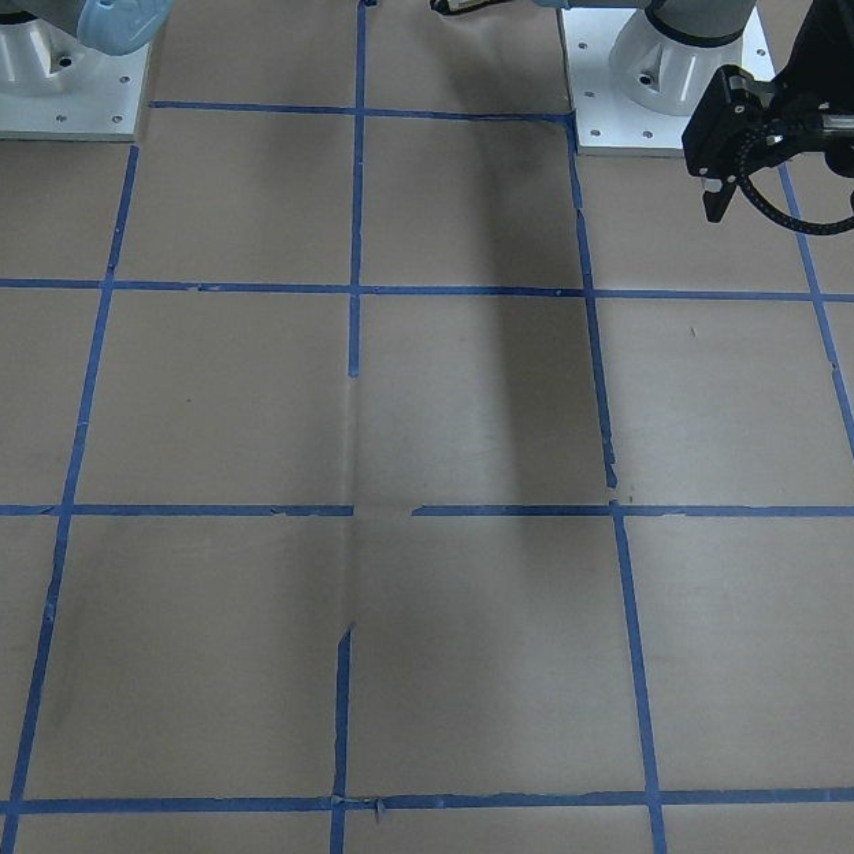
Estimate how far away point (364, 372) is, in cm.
91.9
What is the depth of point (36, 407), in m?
0.892
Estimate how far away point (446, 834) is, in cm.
72.4
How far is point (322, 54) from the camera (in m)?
1.141
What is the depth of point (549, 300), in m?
0.979
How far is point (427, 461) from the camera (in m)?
0.882
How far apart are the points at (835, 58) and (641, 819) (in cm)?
57.4
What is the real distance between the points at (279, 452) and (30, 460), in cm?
22.4
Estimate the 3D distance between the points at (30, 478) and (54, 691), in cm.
19.4
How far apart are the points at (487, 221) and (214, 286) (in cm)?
29.8
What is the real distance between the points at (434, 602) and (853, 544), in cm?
38.3
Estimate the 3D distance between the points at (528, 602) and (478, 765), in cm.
13.9
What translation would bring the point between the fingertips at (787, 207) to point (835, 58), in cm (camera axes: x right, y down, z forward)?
-2.5, -4.9, -12.8
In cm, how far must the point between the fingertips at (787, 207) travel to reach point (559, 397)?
37.4
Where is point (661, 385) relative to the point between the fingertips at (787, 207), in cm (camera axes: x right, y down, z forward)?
1.0, 11.5, 35.6
